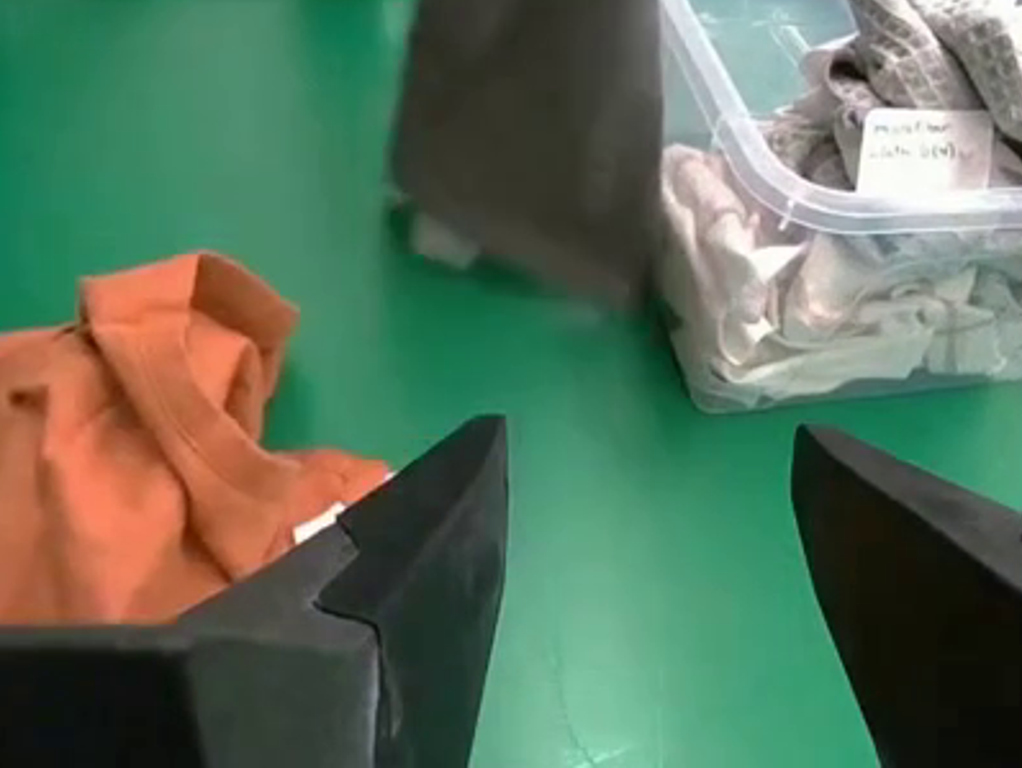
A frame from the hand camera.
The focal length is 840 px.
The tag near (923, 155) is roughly 2.5 cm across.
